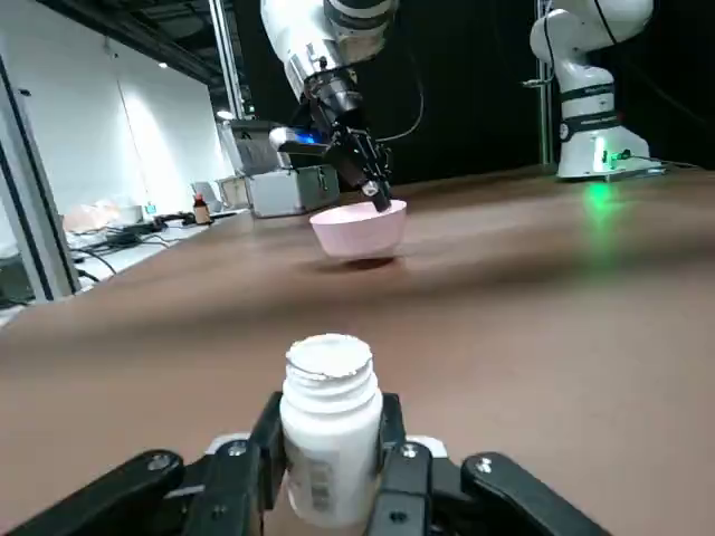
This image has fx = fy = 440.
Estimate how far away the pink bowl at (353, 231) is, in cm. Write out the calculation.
Real size ≈ 10.5 cm
Opposite edges: (316, 234), (403, 227)
Apparent size = √((403 − 316)² + (234 − 227)²) = 87 px
Depth = focal length × real size / apparent size = 440 × 10.5 / 87 = 53.1 cm
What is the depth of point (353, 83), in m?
0.65
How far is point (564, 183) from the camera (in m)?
1.02
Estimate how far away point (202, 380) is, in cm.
29.6
